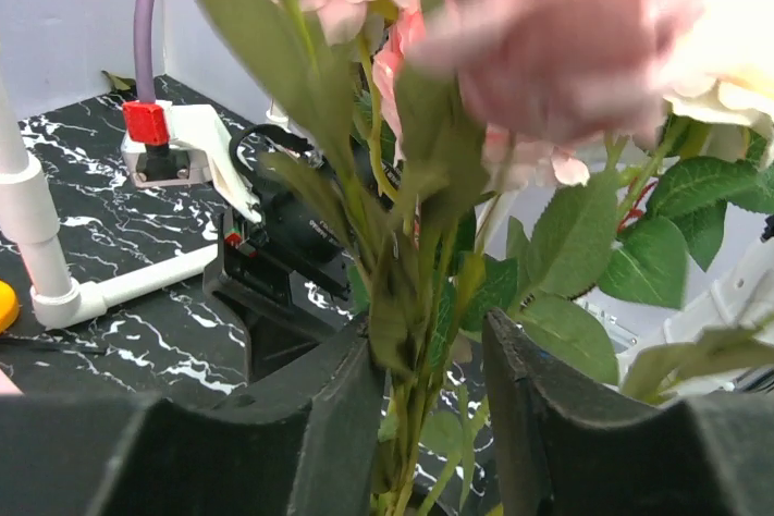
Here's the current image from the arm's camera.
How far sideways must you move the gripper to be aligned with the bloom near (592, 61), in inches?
Right: 1.5 inches.

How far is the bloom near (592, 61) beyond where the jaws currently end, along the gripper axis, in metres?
0.024 metres.

